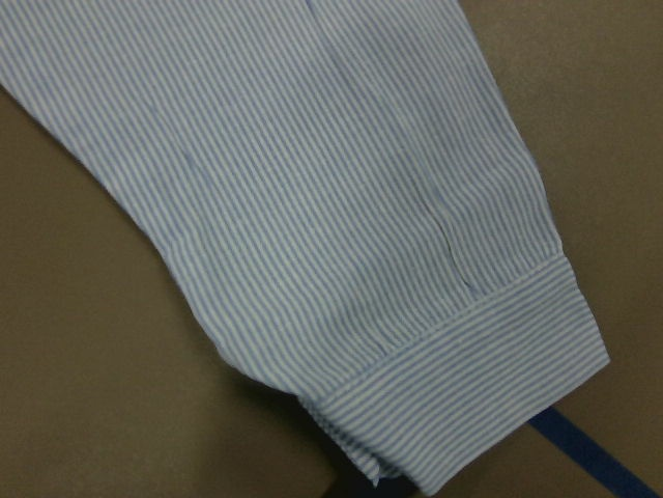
Operator: How far would I have to move to get from the surface at <212, 319> to the surface at <515, 233> in a straight line? In millimetres, please. Answer in JSON.
Robot: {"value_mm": 109}
Operator: distance camera the surface at <42, 34>
In millimetres, please. Answer in JSON.
Robot: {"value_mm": 161}
Operator: Please tell me the depth of the surface at <212, 319> as seen from the camera. In millimetres, please. Answer in JSON.
Robot: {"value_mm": 155}
Operator: Tell me if the surface at <568, 178> is beyond 83 millimetres from the camera. Answer in JSON.
Robot: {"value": true}
Operator: What depth does the camera see the surface at <250, 99> at? In millimetres, please. Answer in JSON.
Robot: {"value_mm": 167}
Operator: depth from camera for the surface at <515, 233>
In millimetres, please. Answer in JSON.
Robot: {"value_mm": 172}
Operator: I want to know how far the surface at <474, 156> is from the camera. In millimetres, please. Answer in JSON.
Robot: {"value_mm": 174}
Operator: Range to the surface at <430, 409>? In millimetres, please. Answer in JSON.
Robot: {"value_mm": 158}
